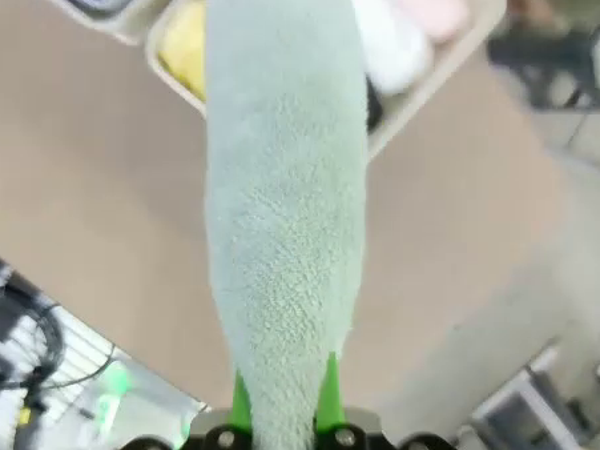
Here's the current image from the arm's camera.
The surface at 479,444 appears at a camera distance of 2024 mm.
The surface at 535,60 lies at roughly 1312 mm from the camera.
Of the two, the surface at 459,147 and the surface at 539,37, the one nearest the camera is the surface at 459,147.
